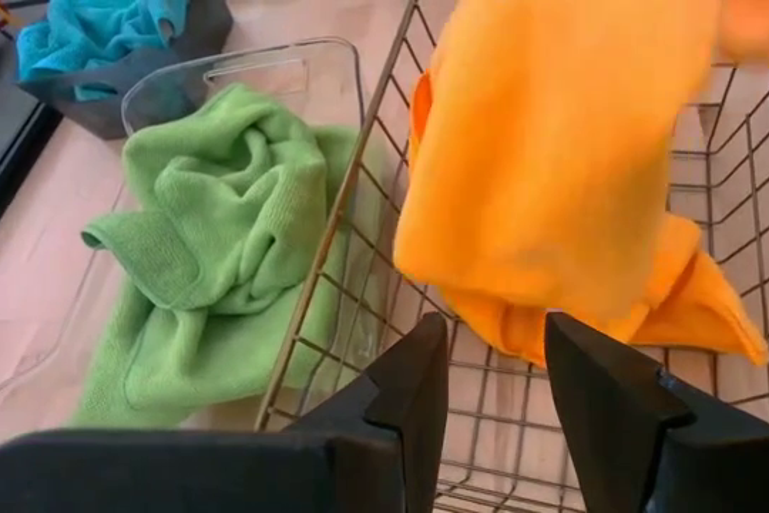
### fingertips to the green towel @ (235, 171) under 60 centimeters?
Yes.

